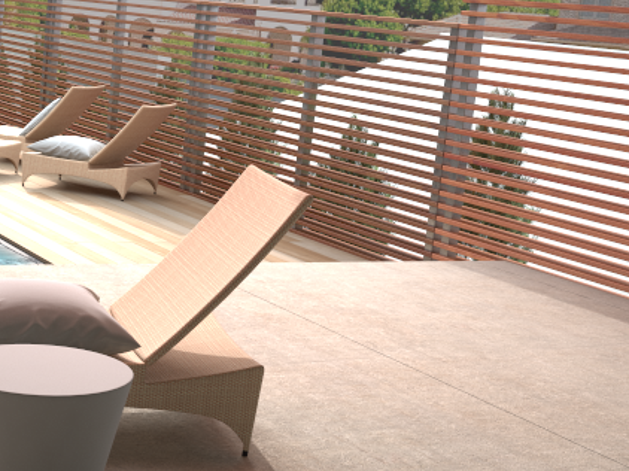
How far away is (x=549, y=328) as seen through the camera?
6432mm

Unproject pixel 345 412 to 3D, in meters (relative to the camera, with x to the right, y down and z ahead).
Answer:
(0.11, 0.62, 4.67)

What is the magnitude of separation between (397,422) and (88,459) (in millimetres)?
1574

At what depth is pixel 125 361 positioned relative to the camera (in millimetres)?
3942

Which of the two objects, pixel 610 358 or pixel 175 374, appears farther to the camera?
pixel 610 358

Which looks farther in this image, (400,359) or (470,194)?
(470,194)

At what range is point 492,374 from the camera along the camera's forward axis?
542 cm

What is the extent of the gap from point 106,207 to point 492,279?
4.08 metres

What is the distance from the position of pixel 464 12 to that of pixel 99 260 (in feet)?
9.42

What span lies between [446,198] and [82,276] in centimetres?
316

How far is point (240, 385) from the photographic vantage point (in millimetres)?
4023

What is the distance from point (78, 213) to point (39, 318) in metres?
6.38

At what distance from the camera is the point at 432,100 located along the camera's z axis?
8895 millimetres

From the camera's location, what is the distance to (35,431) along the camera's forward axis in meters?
3.19

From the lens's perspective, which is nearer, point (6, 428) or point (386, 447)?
point (6, 428)

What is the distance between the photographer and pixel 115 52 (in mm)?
13274

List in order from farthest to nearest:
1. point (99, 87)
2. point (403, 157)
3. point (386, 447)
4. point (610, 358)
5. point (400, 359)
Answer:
point (99, 87), point (403, 157), point (610, 358), point (400, 359), point (386, 447)

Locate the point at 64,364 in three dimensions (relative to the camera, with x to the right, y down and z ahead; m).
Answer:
(-0.65, 0.34, 3.44)

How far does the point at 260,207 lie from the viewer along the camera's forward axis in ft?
14.1

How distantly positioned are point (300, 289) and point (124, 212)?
4067mm

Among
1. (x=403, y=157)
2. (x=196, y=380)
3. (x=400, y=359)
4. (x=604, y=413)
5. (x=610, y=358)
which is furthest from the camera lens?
(x=403, y=157)

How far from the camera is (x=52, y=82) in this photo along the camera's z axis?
1458 centimetres

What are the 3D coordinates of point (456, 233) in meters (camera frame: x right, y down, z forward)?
(0.94, -0.02, 8.77)
